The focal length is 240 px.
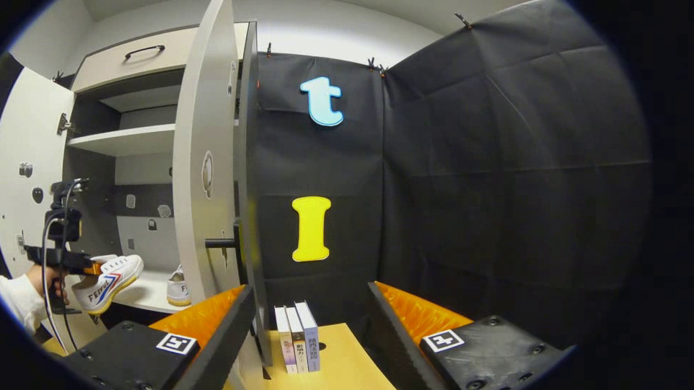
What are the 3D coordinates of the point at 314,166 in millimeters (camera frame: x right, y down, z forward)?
(-146, -143, 1020)

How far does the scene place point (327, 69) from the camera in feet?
3.47

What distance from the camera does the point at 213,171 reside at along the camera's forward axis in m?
0.22

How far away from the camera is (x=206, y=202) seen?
19.1 centimetres

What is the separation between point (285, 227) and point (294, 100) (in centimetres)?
66.7

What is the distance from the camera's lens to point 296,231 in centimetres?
99.3

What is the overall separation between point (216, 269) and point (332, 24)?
1695mm

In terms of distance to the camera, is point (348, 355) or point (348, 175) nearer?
point (348, 355)

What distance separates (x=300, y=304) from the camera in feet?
2.07

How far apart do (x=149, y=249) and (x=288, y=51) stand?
1.26m

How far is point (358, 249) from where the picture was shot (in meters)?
1.11

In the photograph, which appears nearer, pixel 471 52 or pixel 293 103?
pixel 471 52

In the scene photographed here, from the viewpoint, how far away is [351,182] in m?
1.09

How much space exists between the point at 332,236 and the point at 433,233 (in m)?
0.45

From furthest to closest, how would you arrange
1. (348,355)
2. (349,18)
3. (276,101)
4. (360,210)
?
(349,18), (360,210), (276,101), (348,355)

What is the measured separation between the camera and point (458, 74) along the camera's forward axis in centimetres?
71.3

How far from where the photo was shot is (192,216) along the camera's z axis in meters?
0.14

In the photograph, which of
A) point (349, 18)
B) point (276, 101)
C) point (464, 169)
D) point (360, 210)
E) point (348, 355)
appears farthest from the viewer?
point (349, 18)

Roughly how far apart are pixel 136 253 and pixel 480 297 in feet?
3.90

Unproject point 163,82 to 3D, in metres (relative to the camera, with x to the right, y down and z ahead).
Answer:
(-0.435, -0.313, 0.365)

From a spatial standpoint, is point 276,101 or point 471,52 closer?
point 471,52

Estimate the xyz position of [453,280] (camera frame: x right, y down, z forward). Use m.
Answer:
(0.414, 0.362, 0.760)

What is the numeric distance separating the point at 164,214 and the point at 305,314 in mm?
559
